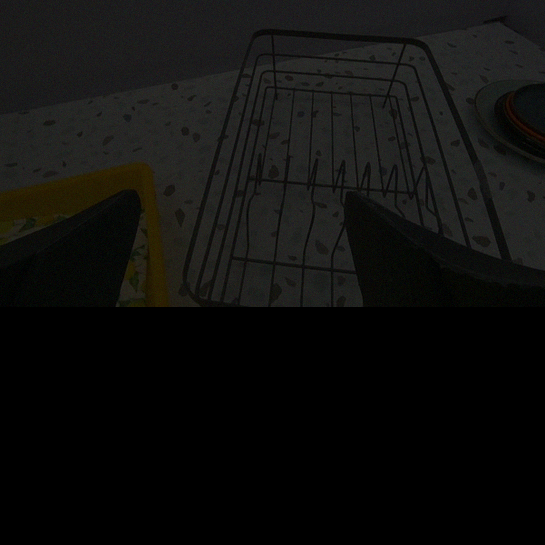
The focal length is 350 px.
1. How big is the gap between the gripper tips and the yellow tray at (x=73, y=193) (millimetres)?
330
